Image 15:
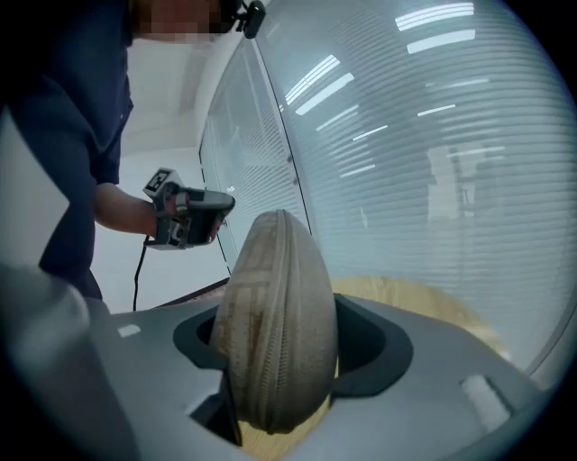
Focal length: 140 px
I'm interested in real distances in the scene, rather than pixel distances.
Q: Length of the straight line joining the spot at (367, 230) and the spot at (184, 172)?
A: 2601 mm
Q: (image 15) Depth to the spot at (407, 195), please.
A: 280 mm
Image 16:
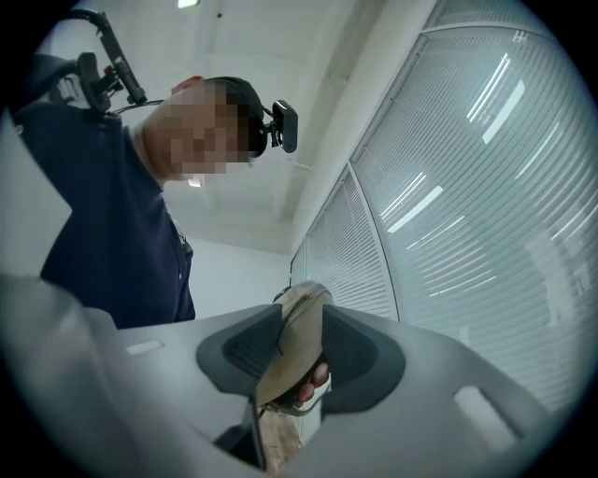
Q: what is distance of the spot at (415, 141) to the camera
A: 445 mm
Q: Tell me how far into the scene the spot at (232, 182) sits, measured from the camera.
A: 2418 mm
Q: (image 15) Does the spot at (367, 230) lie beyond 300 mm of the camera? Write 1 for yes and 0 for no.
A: 1
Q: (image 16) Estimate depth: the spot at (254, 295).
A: 2213 mm
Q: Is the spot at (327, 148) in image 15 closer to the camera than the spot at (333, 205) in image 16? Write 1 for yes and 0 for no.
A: 1
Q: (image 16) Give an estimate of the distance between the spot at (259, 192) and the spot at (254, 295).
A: 1882 mm
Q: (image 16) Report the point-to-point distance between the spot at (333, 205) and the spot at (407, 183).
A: 766 mm
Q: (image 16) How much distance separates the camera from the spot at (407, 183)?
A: 487 mm
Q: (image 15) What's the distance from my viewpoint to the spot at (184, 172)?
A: 1815 mm
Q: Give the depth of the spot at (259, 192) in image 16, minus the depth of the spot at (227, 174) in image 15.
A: 1391 mm
